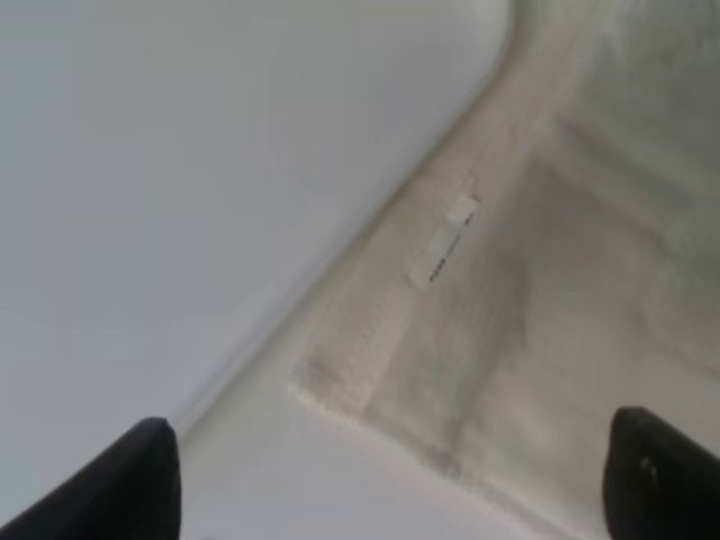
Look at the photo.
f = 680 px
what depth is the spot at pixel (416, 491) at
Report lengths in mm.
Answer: ~184 millimetres
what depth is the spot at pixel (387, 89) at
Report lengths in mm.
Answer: ~204 millimetres
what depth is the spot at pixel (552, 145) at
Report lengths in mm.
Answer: ~192 millimetres
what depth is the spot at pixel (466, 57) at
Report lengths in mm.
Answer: ~205 millimetres
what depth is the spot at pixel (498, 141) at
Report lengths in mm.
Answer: ~197 millimetres
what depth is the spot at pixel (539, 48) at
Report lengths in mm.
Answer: ~198 millimetres
